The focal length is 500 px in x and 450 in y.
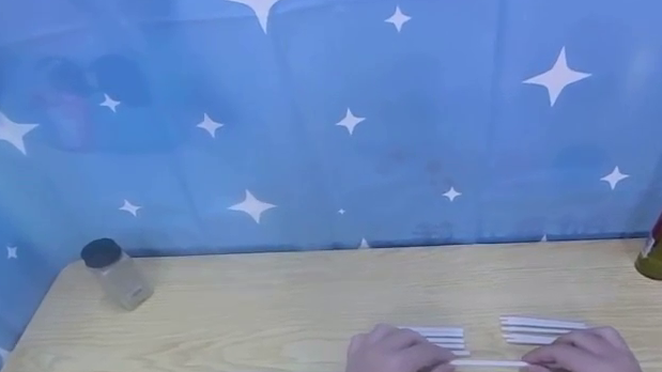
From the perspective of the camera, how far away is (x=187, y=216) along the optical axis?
67.4 centimetres

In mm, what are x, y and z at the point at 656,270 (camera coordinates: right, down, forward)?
(382, 110, 572)

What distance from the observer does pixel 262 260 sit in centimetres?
69.2

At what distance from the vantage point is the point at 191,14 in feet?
1.647

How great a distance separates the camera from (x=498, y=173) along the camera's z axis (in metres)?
0.601

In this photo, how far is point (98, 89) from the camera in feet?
1.887

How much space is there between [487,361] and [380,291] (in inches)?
6.32

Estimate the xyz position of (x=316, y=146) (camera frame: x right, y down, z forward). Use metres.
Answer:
(-0.016, -0.048, 0.587)

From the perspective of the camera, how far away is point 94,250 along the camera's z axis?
60.6cm

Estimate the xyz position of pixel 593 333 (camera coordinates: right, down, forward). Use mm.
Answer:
(254, 158, 464)

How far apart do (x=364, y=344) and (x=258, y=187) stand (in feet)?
0.839

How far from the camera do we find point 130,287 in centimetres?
63.5

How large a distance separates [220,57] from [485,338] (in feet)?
1.425

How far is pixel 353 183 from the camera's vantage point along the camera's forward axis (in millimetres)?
618

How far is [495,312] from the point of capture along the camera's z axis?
1.865ft
